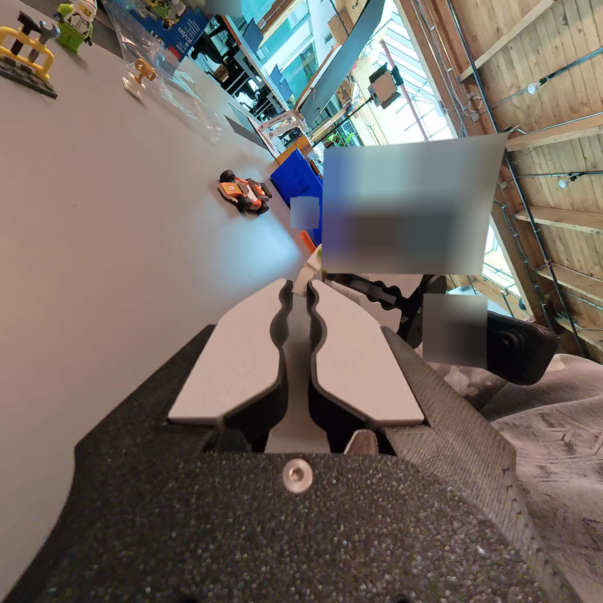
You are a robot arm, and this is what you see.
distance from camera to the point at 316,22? 476.4 centimetres.
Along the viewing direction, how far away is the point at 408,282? 18.4 centimetres.
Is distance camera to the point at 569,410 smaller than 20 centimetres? Nope.
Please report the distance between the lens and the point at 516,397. 31.8 centimetres.
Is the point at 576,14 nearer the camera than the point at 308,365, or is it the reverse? The point at 308,365.
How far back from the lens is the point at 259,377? 7.4 centimetres.
